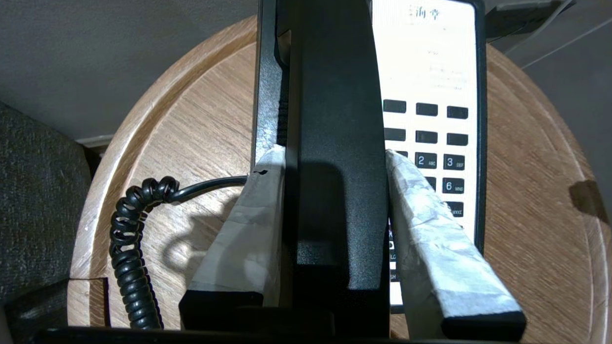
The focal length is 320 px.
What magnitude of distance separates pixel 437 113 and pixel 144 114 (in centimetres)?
18.9

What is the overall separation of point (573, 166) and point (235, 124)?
11.44 inches

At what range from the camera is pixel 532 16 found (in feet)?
1.904

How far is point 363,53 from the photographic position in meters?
0.114

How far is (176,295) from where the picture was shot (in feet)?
0.649

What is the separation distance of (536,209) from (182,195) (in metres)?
0.283

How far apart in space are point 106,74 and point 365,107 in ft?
1.469

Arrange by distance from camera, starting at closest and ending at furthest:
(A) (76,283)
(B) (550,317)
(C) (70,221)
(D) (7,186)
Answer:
(A) (76,283) → (B) (550,317) → (D) (7,186) → (C) (70,221)

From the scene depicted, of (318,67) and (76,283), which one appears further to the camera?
(76,283)

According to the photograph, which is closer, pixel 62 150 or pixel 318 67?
pixel 318 67

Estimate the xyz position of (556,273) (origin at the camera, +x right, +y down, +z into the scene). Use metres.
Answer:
(0.212, 0.086, 0.266)

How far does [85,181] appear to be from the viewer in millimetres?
594

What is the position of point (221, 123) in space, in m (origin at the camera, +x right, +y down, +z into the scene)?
(-0.057, -0.033, 0.216)

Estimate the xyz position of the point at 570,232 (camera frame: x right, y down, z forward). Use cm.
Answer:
(23.0, 5.2, 27.3)

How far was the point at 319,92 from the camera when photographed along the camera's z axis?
10.6 cm

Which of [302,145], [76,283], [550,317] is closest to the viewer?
[302,145]

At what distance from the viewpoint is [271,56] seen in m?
0.182

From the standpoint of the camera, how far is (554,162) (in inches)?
10.90

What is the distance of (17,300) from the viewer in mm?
398

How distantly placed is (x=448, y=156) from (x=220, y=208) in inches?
6.00

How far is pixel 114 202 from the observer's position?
197 millimetres

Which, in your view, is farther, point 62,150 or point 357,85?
point 62,150

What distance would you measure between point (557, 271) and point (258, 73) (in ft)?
0.954
